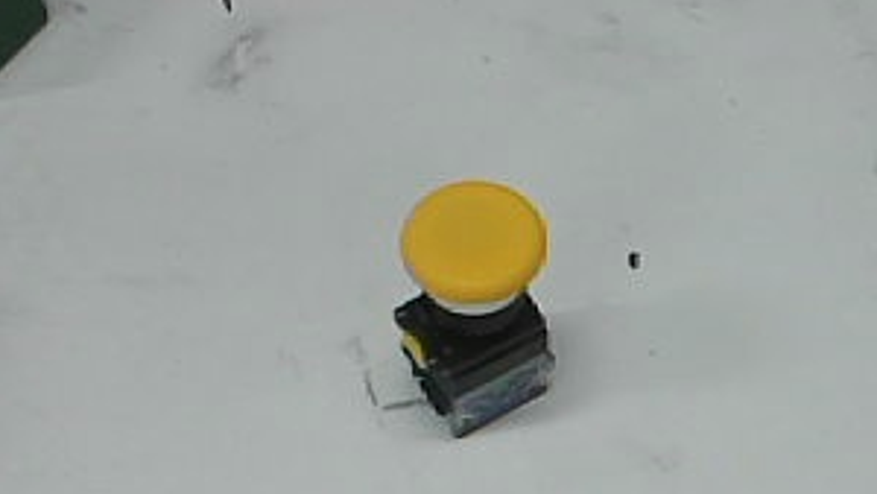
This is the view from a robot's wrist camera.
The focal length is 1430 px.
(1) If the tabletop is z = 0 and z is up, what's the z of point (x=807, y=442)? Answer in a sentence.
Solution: Measured up from the tabletop, point (x=807, y=442) is at 0mm.
